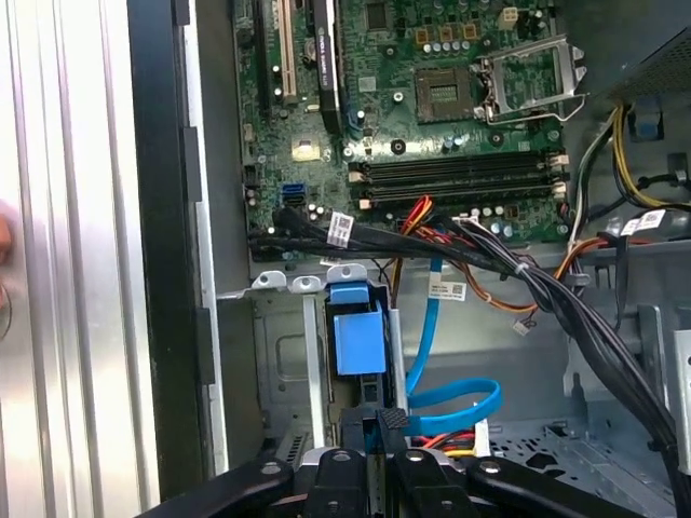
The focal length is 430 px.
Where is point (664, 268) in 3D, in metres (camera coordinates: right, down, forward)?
(0.170, 0.002, 0.225)

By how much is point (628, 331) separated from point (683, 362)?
9.1 centimetres

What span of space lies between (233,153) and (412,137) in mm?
135

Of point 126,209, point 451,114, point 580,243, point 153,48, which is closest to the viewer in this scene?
point 153,48

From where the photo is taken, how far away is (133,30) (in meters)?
0.17

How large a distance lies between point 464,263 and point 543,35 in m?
0.19

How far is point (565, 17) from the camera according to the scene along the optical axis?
31.9 centimetres

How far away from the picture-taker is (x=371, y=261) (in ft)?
0.93

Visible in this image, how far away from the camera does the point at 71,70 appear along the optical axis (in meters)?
0.35

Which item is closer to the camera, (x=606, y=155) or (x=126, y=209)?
(x=606, y=155)

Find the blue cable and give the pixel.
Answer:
(458, 422)

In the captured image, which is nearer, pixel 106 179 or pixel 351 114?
pixel 351 114

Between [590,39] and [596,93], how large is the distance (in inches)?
1.49

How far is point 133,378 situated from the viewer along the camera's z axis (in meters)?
0.35

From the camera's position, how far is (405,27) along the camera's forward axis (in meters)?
0.33

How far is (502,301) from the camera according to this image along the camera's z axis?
332 millimetres

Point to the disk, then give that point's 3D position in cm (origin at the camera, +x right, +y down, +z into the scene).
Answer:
[357,343], at (0.7, 3.5, 18.6)

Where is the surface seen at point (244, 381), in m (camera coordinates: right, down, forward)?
(-0.067, 0.081, 0.294)

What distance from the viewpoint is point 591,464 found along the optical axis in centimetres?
27.0
